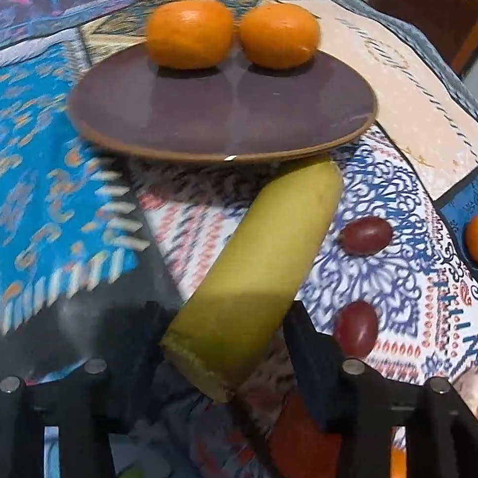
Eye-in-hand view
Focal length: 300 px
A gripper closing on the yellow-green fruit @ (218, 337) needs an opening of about 3.3 centimeters.
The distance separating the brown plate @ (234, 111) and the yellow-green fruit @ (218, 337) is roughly 13.6 centimeters.
